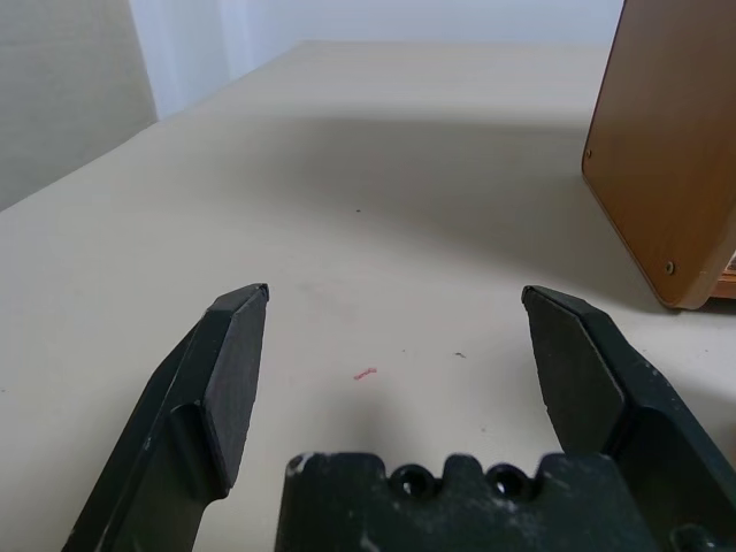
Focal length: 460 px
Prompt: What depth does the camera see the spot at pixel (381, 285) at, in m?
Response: Maybe 0.212 m.

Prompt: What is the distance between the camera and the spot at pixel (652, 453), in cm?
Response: Roughly 6.8 cm from the viewpoint.

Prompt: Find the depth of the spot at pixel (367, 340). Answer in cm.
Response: That's 18.3 cm.

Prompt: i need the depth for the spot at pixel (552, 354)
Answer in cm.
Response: The depth is 9.5 cm.

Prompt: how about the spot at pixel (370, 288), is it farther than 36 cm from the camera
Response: no

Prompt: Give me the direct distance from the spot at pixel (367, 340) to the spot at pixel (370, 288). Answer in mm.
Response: About 34 mm, straight-line.

